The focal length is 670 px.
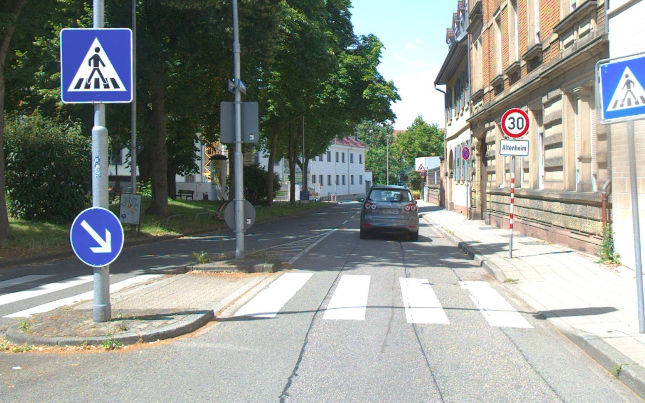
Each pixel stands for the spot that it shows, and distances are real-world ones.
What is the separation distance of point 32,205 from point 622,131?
1694 cm

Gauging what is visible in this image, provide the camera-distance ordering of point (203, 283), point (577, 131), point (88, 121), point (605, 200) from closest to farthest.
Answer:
point (203, 283)
point (605, 200)
point (577, 131)
point (88, 121)

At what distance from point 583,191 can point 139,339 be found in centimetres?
1099

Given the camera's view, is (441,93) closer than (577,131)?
No

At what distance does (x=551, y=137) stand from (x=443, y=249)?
3.92 m

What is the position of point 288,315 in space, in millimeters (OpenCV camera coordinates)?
(-407, 1313, 8160)

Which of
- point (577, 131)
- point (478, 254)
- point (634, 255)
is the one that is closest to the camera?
point (634, 255)

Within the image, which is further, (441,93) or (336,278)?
(441,93)

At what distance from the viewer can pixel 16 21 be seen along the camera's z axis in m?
15.2

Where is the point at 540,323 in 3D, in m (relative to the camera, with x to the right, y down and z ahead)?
(2.65, 1.41, 8.13)

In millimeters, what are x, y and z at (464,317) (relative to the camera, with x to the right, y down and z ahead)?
(1741, 1352, 8193)

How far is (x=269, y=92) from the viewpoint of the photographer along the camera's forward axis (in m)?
45.2

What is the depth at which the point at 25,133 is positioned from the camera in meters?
22.3

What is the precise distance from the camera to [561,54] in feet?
51.1

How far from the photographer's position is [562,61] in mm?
15063

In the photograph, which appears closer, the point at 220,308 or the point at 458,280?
the point at 220,308

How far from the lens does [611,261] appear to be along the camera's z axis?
12299 mm

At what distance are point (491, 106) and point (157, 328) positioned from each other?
20.1m

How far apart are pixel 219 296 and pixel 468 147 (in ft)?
77.7

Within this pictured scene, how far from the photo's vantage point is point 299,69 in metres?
33.3

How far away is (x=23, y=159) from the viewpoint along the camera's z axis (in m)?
20.6

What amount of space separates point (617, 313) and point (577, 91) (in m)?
7.04

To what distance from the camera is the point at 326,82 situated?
4178cm
